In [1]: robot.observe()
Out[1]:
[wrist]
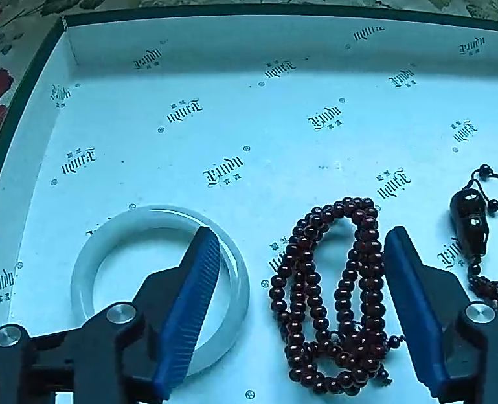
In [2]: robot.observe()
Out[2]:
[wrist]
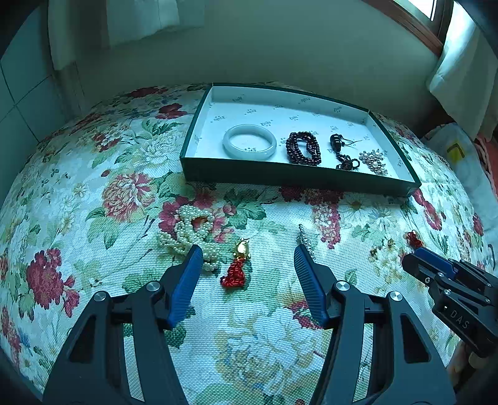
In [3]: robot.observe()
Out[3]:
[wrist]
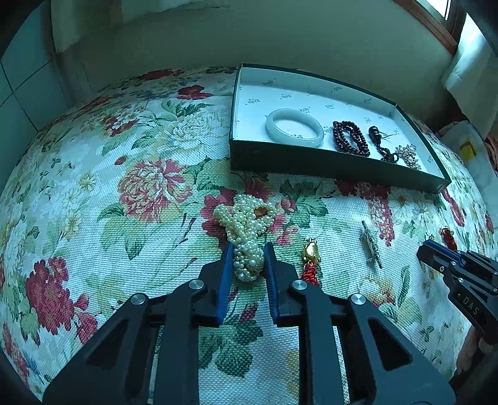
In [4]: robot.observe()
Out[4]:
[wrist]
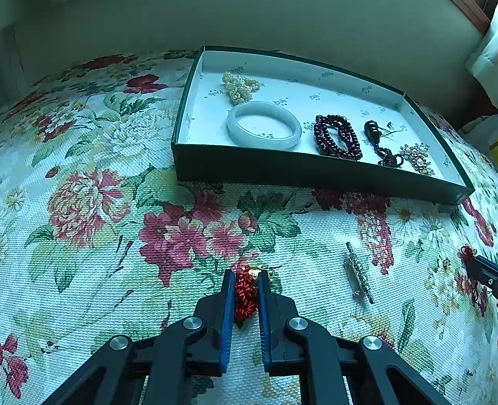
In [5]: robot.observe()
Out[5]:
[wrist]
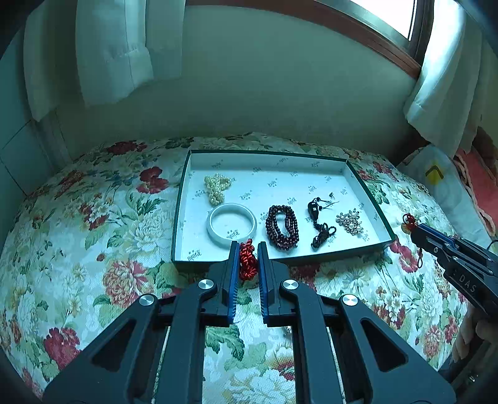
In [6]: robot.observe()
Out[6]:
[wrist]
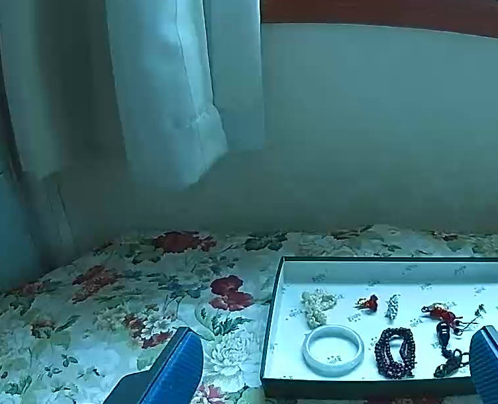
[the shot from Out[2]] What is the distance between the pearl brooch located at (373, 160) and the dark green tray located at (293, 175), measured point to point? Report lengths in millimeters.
164 millimeters

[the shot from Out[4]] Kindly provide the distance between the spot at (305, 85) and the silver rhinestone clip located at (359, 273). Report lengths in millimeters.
267 millimeters

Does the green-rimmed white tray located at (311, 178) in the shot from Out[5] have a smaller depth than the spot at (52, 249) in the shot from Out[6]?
yes

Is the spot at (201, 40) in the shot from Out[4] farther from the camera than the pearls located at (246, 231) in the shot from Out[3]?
yes

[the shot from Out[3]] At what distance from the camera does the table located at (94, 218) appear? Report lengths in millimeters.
131 millimeters

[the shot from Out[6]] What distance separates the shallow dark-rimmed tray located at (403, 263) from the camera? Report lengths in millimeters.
523 millimeters

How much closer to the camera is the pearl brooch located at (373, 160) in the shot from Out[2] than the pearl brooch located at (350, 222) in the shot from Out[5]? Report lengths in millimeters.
39 millimeters

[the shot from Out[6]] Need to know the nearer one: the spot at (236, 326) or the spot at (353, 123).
the spot at (236, 326)

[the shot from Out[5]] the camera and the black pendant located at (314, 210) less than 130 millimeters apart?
no

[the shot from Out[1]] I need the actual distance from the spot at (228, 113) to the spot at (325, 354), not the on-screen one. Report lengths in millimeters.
124 millimeters

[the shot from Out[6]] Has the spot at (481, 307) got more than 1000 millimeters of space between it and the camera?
no

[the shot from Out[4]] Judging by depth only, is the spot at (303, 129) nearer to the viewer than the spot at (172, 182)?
no

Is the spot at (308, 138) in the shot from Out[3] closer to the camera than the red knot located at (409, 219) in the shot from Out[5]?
yes

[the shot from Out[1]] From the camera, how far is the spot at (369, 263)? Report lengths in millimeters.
137 millimeters

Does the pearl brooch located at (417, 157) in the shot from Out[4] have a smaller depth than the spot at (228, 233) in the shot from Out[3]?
no

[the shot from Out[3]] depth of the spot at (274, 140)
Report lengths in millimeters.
198 millimeters

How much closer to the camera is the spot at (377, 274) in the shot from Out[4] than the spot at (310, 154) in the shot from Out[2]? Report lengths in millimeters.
100 millimeters

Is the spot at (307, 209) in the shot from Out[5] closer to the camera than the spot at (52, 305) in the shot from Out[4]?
no

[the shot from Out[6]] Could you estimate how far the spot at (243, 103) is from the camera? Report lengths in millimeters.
590 millimeters

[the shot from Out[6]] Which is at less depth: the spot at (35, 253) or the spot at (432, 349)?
the spot at (432, 349)

